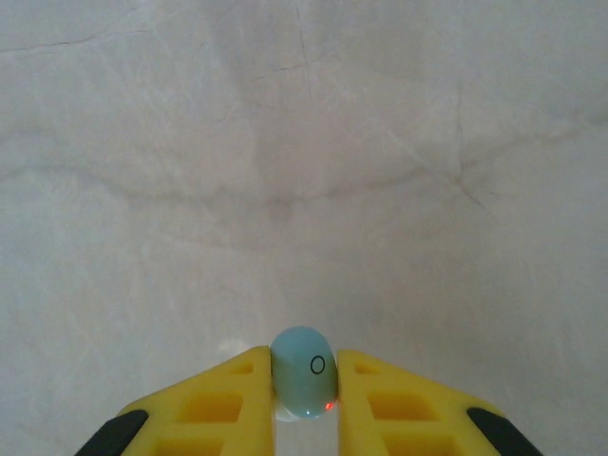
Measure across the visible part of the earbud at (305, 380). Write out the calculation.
Actual size ≈ 1.9 cm
Opposite edges: (300, 327), (309, 417)
Apparent size = √((309 - 300)² + (417 - 327)²) = 90 px
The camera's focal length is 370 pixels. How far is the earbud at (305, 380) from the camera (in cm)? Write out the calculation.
Depth = focal length × actual size / apparent size = 370 × 1.9 / 90 = 7.8 cm
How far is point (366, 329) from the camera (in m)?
0.111
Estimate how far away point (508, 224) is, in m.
0.095
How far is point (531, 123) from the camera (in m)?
0.091
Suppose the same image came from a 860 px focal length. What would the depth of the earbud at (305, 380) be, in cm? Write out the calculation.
Depth = focal length × actual size / apparent size = 860 × 1.9 / 90 = 18.2 cm
